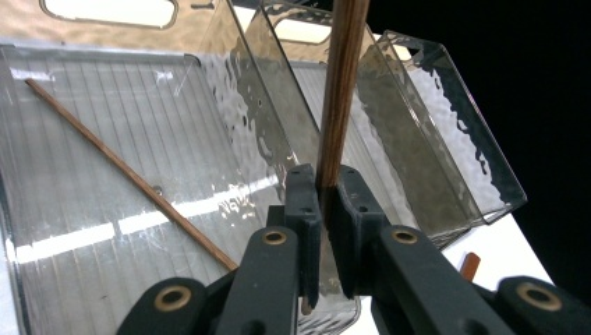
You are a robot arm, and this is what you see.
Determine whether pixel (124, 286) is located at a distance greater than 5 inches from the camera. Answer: yes
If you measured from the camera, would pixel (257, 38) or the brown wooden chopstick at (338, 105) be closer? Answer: the brown wooden chopstick at (338, 105)
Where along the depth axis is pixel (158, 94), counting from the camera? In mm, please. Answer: 257 millimetres
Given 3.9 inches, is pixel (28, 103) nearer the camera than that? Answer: no
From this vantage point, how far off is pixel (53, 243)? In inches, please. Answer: 7.1 inches
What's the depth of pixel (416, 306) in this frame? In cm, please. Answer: 5.3 centimetres
